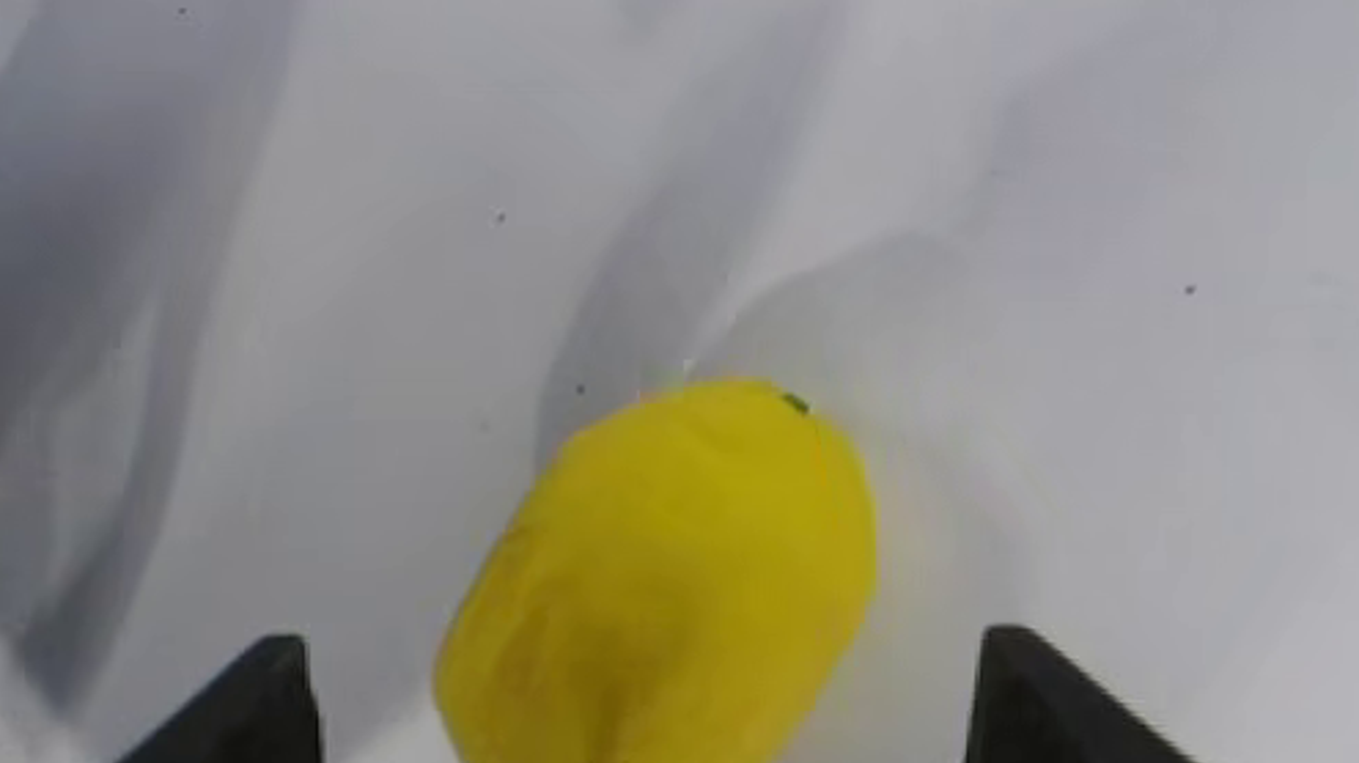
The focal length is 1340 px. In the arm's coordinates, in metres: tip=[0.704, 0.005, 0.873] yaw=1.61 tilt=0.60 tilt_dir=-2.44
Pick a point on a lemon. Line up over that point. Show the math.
Lemon: pixel (660, 613)
Going straight down, the gripper lands at: (786, 655)
Error right in the image ~ -0.014 m
Error up in the image ~ 0.006 m
Image right, in the arm's axes = (cos(yaw), sin(yaw)) = (cos(1.61), sin(1.61)) = (-0.039, 0.999)
Image up, in the arm's axes = (-sin(yaw), cos(yaw)) = (-0.999, -0.039)
Move = error right * image right + error up * image up = -0.014 * (-0.039, 0.999) + 0.006 * (-0.999, -0.039) = (-0.005, -0.014) m
Goal = tip + move = (0.704, 0.005) + (-0.005, -0.014) = (0.699, -0.009) m
Distance to move = sqrt((-0.005)**2 + (-0.014)**2) = 0.015 m
Lined up before moving (within 0.02 m)? 0.015 < 0.02, so yes
